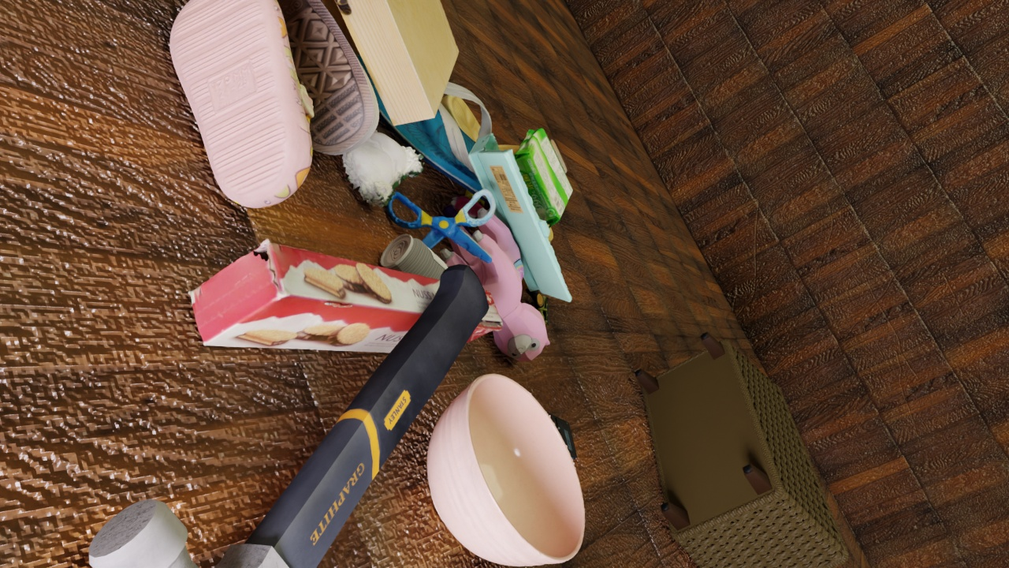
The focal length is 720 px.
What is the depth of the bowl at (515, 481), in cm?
56.9
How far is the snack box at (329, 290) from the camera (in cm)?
54.7
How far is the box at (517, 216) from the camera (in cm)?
82.7
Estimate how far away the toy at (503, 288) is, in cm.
79.0
